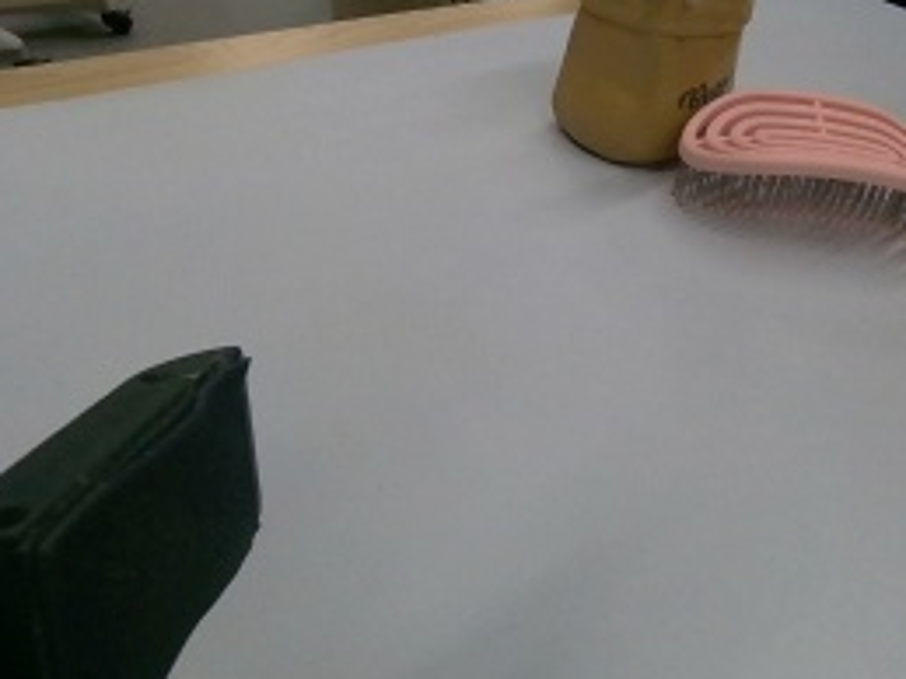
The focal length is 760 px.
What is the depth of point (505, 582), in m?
0.180
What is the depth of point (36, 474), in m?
0.060
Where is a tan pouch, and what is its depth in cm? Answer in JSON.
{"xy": [652, 43], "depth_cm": 31.3}
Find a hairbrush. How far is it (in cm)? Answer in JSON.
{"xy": [795, 159], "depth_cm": 30.6}
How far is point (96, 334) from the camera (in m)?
0.229
